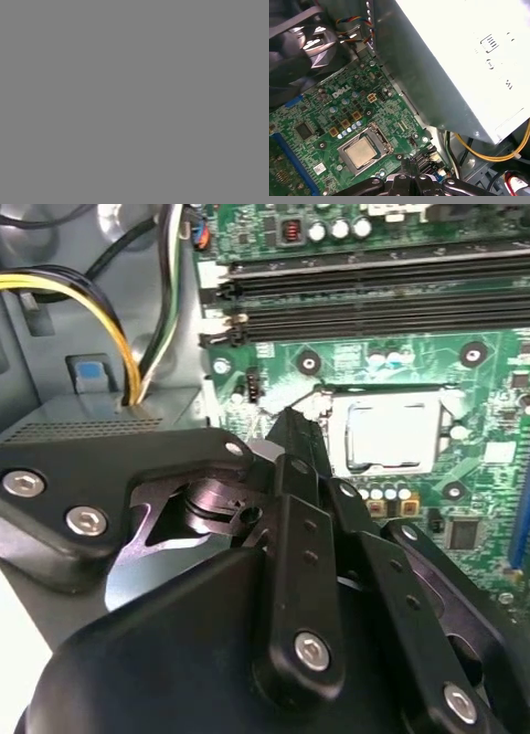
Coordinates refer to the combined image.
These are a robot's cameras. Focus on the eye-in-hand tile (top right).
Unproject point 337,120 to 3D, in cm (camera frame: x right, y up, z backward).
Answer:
(-8.5, -2.8, -22.2)

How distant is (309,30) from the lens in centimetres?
10.8

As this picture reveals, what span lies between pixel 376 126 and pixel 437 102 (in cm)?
11.0

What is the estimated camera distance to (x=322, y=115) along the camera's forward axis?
0.720ft

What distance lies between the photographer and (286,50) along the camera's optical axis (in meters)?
0.113

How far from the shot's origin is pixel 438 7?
0.096 meters

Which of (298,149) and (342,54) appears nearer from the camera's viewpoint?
(342,54)

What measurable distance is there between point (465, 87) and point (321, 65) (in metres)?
0.141

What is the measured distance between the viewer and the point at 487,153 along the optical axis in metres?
0.255

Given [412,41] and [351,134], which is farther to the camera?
[351,134]

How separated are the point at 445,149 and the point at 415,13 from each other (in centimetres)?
20.4

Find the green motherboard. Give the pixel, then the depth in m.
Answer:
(330,110), 0.213 m

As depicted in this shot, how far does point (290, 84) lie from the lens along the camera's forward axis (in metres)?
0.157

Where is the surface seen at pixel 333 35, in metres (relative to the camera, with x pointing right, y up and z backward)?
(-0.056, 0.055, -0.136)

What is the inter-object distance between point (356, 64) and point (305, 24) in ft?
0.420

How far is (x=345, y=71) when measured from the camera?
8.97 inches

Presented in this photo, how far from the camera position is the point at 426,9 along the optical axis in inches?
3.76

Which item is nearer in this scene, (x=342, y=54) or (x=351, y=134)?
(x=342, y=54)
